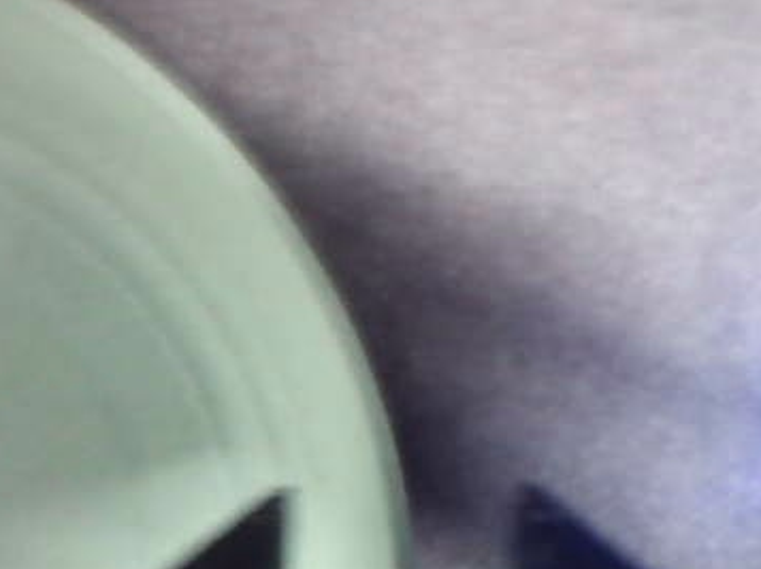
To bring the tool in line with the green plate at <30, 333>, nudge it left.
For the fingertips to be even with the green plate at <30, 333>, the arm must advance three centimetres.
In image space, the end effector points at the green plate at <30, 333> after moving up.
